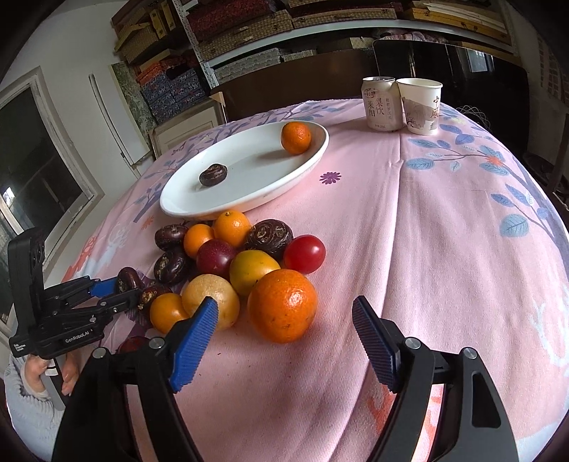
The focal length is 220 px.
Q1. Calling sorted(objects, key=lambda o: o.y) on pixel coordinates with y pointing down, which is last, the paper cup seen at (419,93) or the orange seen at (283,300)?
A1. The orange.

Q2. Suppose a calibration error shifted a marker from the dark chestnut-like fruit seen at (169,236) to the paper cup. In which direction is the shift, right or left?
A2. Right.

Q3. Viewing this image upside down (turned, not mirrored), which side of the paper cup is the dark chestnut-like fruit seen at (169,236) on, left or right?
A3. Right.

